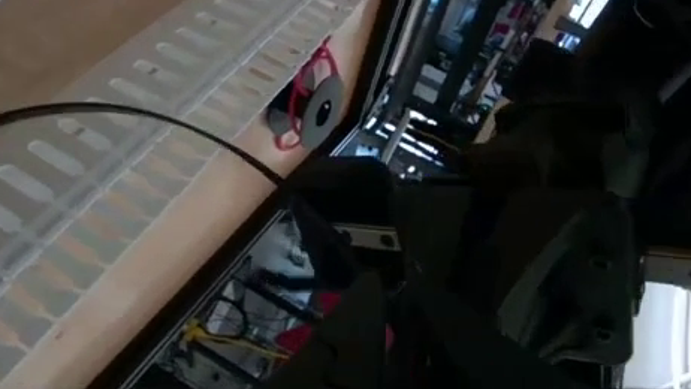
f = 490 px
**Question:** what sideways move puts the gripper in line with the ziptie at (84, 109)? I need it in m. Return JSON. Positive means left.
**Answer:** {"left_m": 0.116}

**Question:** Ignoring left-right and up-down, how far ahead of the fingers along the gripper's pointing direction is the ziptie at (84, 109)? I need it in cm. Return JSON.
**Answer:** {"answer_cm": 10.3}

